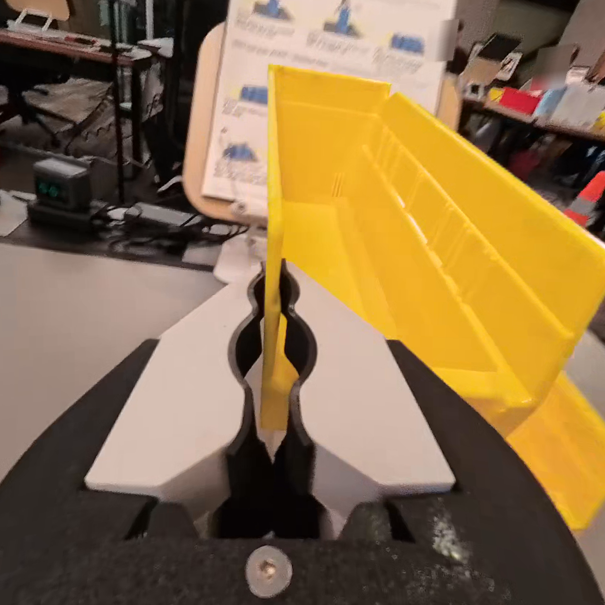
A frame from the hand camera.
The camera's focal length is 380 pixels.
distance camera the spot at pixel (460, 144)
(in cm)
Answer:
21.6
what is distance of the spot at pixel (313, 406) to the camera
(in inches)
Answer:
3.1
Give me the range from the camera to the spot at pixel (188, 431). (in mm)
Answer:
71
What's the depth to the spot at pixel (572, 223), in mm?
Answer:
146
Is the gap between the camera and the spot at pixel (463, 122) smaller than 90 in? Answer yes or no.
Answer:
no
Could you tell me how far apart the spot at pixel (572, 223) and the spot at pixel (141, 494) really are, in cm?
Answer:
16.1
